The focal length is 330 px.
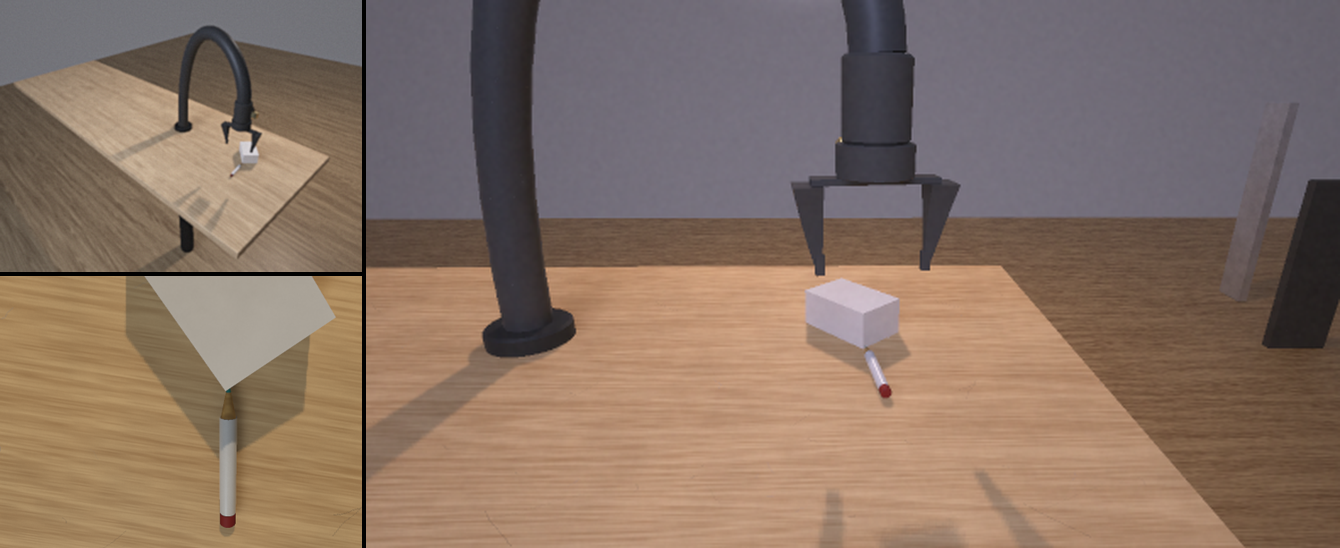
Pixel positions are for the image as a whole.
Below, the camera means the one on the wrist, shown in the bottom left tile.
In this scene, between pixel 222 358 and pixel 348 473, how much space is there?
0.12 metres

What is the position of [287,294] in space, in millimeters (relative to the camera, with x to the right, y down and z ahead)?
(48, -52, 139)

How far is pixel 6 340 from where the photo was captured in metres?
0.21

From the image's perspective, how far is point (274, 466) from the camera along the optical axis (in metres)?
0.21

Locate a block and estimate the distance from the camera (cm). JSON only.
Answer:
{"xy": [223, 278], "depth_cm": 14.1}

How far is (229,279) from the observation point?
0.461 ft

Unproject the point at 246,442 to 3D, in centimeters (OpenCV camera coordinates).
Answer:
(4.3, 2.0, 20.7)

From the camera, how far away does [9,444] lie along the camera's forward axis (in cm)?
22.9

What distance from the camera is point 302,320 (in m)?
0.14

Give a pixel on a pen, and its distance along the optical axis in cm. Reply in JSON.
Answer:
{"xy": [227, 462], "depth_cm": 20.1}

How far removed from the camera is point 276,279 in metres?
0.14

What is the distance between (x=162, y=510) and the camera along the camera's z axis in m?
0.23

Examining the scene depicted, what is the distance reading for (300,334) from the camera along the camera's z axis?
143mm

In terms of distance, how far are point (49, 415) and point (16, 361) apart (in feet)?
0.13
